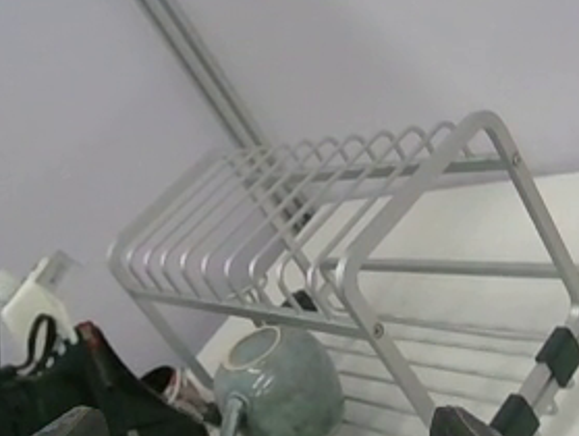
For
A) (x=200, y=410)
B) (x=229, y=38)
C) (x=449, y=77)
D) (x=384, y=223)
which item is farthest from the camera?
(x=229, y=38)

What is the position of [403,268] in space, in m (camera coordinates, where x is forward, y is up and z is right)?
(0.690, -0.044, 0.097)

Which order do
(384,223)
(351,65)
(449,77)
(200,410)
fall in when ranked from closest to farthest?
(384,223) < (200,410) < (449,77) < (351,65)

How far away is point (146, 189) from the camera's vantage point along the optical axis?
3.307 ft

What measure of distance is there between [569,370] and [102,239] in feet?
1.976

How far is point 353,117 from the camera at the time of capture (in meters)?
0.983

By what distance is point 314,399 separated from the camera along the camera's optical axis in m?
0.618

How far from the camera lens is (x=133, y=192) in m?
0.997

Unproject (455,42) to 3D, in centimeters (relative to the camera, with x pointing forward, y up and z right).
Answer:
(83.6, 17.3, 16.6)

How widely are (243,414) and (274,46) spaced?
519 millimetres

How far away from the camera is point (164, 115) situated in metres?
1.037

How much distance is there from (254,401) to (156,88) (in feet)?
1.795

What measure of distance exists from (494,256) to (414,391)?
376mm

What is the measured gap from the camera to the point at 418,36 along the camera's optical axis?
0.856 meters

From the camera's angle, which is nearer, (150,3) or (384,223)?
(384,223)

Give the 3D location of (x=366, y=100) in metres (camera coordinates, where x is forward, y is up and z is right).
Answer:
(0.955, 0.132, 0.088)

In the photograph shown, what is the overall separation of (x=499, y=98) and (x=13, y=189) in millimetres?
528

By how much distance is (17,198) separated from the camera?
90.2cm

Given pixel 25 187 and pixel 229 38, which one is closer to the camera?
pixel 25 187

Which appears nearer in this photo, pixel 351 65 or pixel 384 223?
pixel 384 223

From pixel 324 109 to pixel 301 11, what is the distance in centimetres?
12.6

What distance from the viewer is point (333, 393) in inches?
24.77

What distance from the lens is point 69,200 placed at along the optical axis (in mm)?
942
